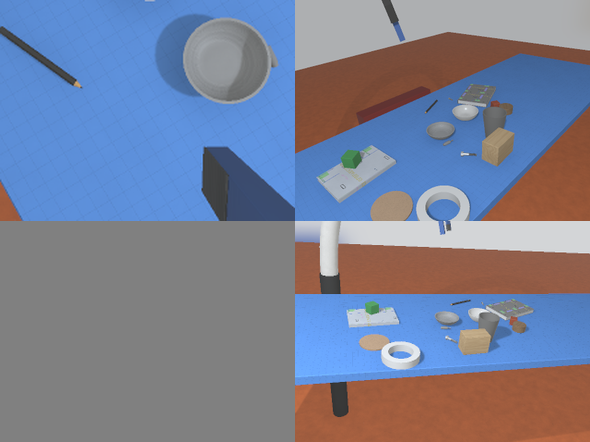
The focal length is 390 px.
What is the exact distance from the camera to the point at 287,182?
1.544ft

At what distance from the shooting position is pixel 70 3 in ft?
1.437

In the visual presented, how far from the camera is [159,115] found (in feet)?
1.482

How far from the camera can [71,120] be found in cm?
43.8

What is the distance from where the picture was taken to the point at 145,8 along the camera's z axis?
45.0 centimetres

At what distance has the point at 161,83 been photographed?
0.452 metres

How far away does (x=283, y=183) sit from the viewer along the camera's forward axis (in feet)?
1.542

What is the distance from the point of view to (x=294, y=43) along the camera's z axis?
1.553 ft
